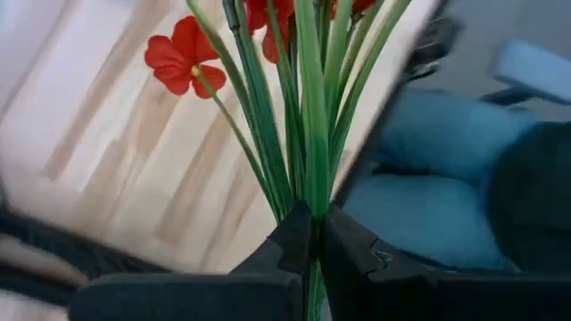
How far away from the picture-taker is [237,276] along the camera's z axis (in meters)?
0.036

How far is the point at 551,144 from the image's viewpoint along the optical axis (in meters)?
0.618

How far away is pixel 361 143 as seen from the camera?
40.2 cm

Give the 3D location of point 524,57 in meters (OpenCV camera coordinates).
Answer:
(0.560, -0.251, 0.678)

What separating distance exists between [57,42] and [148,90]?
97mm

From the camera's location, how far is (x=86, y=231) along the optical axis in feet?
1.076

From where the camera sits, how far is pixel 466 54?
4.714 ft

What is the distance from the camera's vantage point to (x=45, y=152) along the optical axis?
308mm

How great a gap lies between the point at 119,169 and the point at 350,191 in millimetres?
293

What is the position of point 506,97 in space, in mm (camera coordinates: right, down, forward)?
(598, -180, 783)

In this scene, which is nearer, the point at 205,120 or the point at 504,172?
the point at 205,120

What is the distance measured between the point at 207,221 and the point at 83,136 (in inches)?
6.60

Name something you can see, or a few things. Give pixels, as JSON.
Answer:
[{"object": "red blooms", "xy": [175, 59]}]

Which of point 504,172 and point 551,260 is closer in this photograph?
point 551,260

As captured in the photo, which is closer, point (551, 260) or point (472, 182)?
point (551, 260)

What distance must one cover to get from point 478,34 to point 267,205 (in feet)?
5.299

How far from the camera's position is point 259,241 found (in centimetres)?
38.2

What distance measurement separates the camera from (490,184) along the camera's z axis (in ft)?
2.318
